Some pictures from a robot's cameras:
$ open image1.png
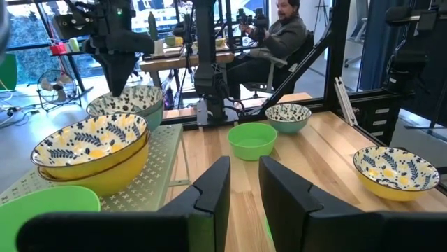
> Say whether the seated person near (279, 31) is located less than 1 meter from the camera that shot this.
Nope
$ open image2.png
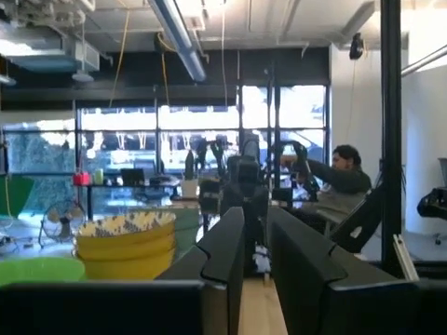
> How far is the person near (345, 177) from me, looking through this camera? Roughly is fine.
2.2 meters
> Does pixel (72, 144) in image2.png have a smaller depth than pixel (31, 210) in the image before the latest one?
Nope
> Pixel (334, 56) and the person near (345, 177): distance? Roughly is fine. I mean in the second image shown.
2.7 meters
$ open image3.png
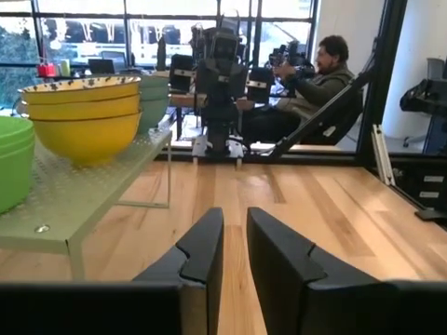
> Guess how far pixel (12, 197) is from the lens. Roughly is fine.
0.2 meters
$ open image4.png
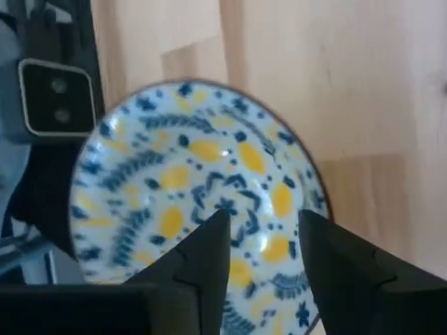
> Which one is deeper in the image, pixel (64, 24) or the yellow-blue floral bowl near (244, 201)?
Pixel (64, 24)
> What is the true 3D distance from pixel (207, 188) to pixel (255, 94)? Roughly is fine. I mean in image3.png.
0.2 meters
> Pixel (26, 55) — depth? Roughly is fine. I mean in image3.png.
3.9 meters
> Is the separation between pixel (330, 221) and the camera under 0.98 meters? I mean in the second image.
Nope
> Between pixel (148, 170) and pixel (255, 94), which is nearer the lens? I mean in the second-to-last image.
Pixel (255, 94)
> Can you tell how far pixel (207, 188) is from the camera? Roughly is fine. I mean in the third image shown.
0.6 meters
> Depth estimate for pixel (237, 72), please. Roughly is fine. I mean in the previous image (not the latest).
0.5 meters
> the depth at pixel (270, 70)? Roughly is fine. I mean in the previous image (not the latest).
0.6 meters
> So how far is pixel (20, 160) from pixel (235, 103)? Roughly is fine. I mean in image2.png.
3.3 meters
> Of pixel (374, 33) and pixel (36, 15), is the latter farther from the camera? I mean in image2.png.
Nope
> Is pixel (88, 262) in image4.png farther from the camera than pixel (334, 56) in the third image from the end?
Nope
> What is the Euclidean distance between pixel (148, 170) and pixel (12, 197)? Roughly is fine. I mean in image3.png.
0.5 meters
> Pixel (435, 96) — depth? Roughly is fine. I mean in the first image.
2.0 meters
